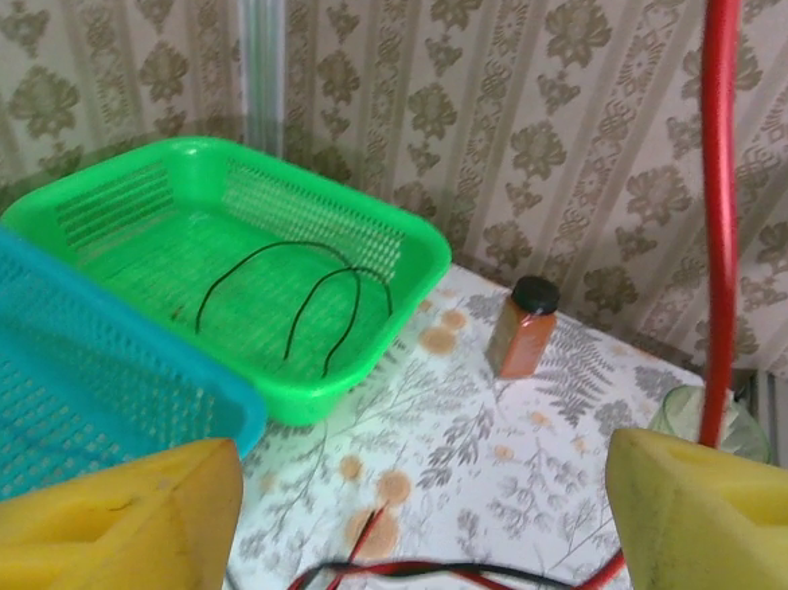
[request] For someone standing behind the camera and looking the same way, is the blue basket at (88, 389) to their left or right?
[reply] Left.
[request] Splitting the image down the middle and listing items per half, on which half's list, left or right, does the small dark-capped bottle at (523, 328) not appear?
[reply] Left.
